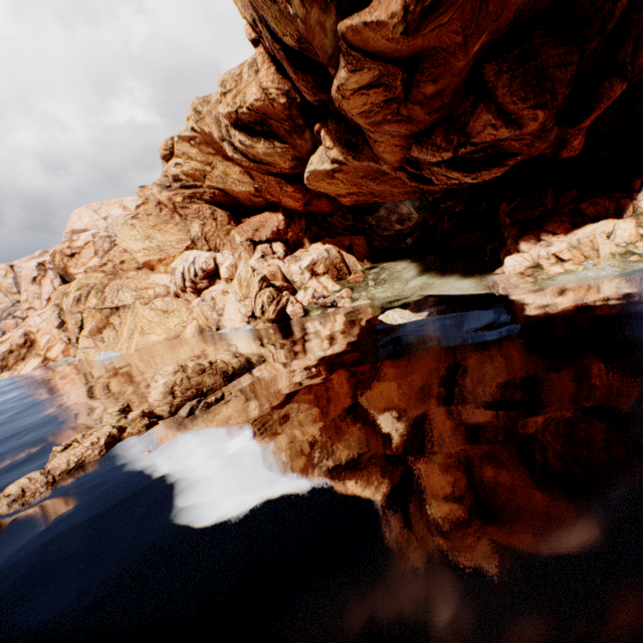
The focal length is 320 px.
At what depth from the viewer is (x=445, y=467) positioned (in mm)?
9797

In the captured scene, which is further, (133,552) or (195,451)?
(195,451)

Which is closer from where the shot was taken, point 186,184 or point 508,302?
point 508,302

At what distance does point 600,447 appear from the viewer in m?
9.02

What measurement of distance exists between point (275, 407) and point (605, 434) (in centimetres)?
1330

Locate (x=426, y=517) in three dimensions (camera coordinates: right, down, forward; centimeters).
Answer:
(270, 505, 827)

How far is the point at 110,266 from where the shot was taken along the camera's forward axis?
6825 cm

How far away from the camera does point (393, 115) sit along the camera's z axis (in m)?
25.4

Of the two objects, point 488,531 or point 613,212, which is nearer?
point 488,531

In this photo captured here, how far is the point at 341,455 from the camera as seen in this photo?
11672mm

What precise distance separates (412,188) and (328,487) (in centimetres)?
3873

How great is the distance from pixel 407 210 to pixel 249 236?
121ft

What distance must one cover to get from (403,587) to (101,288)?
7058 centimetres

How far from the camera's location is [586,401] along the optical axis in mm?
11125

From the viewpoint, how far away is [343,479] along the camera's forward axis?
10.4 m

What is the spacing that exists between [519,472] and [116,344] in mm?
62809

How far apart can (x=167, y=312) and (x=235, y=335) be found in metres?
22.1

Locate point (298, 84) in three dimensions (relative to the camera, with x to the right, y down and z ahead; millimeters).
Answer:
(-2184, -22860, 31062)

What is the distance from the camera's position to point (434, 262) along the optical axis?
42469mm

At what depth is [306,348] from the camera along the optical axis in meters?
27.2

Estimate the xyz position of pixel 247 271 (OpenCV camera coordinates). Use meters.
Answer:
(-9.53, -6.42, 41.50)

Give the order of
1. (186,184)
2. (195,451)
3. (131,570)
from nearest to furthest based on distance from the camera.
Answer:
1. (131,570)
2. (195,451)
3. (186,184)

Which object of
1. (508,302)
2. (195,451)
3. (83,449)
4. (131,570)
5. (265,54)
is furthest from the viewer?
(265,54)
